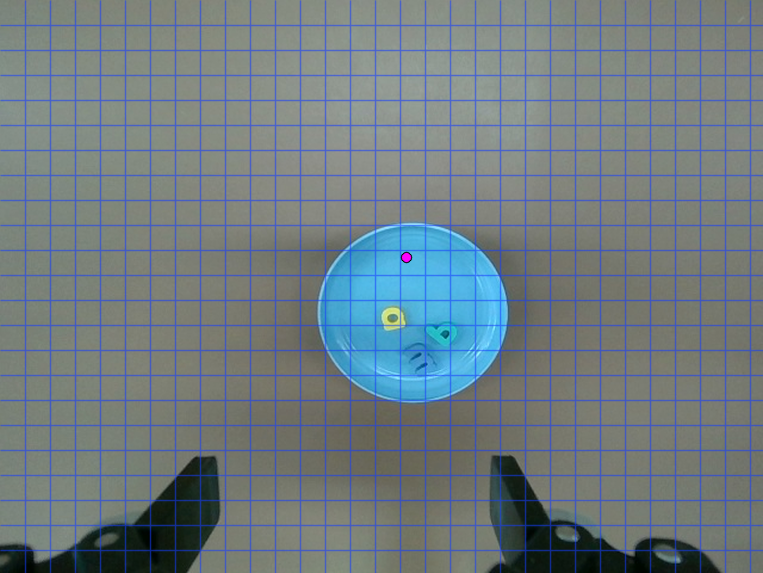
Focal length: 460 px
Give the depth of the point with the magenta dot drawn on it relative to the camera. 48.6 cm
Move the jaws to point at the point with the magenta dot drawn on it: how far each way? 3.1 cm right, 7.0 cm up
